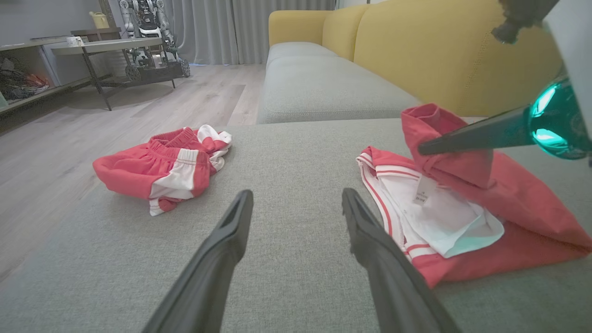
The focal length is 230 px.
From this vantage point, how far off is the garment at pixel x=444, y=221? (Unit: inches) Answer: 8.7 inches
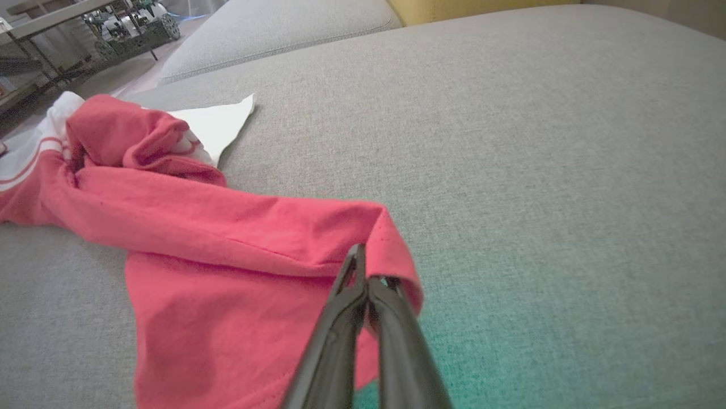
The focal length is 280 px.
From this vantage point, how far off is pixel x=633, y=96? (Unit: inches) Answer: 7.2 inches
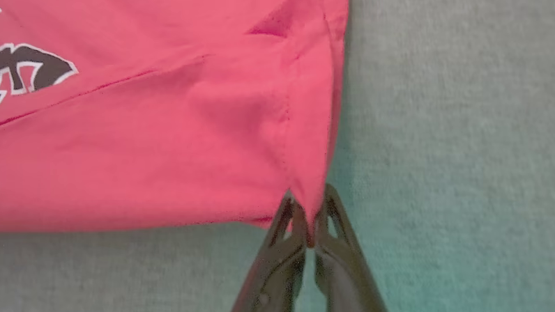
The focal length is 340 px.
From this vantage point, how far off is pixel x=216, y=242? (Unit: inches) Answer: 5.8 inches
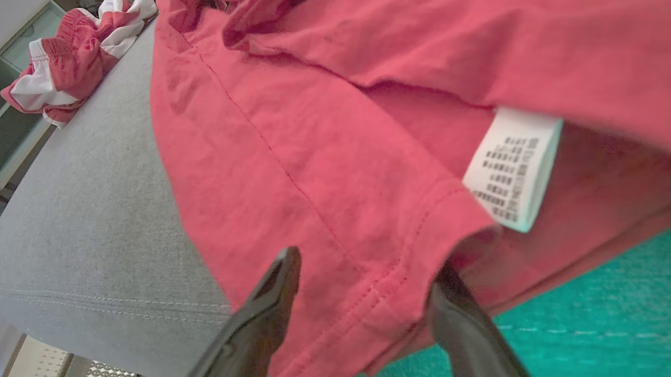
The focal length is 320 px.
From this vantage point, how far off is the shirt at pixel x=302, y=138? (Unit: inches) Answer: 4.8 inches
